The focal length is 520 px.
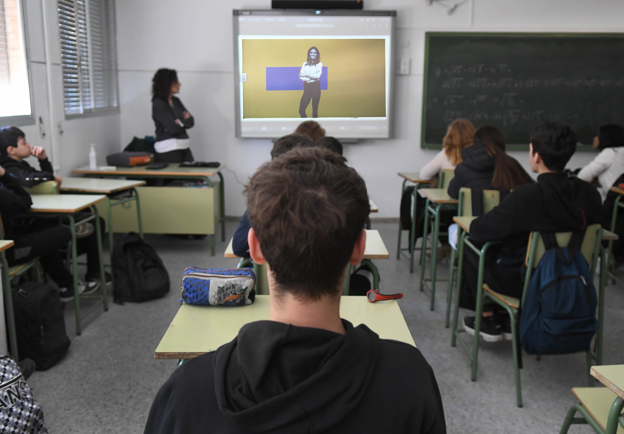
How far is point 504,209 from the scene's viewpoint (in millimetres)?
2256

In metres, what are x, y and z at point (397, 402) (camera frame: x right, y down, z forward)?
(0.11, 0.25, 0.69)

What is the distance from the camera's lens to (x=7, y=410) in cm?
159

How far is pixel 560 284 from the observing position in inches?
82.8

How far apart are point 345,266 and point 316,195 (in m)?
0.12

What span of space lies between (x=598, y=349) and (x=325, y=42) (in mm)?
3960

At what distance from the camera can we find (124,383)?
2.44 meters

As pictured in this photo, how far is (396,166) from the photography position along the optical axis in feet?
18.6

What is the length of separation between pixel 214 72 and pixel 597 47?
3.98 meters

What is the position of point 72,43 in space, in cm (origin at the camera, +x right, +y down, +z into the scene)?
(-200, -145, 430)

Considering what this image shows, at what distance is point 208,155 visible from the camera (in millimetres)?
5625

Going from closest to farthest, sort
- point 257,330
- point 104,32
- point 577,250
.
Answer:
point 257,330
point 577,250
point 104,32

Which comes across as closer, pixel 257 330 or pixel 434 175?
pixel 257 330

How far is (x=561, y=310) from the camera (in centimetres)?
208

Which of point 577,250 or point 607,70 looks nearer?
point 577,250

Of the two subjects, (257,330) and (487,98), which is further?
(487,98)

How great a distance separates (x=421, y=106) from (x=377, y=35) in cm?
87

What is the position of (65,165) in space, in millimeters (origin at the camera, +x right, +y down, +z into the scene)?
(-1985, -416, 4148)

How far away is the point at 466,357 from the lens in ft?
9.03

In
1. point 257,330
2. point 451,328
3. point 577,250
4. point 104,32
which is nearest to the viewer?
point 257,330

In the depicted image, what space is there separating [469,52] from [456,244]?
3078mm

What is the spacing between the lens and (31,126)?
11.8 feet

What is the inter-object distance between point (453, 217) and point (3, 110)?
2928mm
